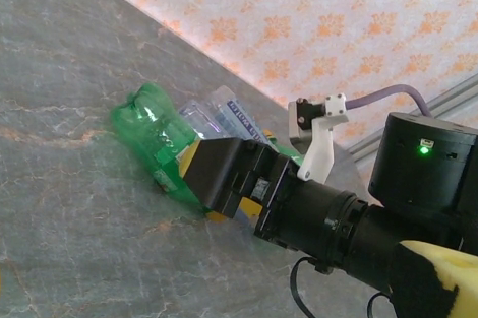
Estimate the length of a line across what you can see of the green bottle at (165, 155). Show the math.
True size ≈ 5.9 cm
Edge pixels: (148, 169), (195, 132)
Size in pixels = √((195 − 148)² + (169 − 132)²) = 60 px
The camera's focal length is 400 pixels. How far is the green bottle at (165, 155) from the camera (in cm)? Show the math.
Distance = focal length × true size / size in pixels = 400 × 5.9 / 60 = 39.3 cm
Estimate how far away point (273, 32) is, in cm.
69.9
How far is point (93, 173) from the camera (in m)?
0.36
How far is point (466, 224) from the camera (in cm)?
24.4
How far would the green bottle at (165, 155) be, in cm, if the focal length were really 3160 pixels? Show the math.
Distance = focal length × true size / size in pixels = 3160 × 5.9 / 60 = 310.7 cm
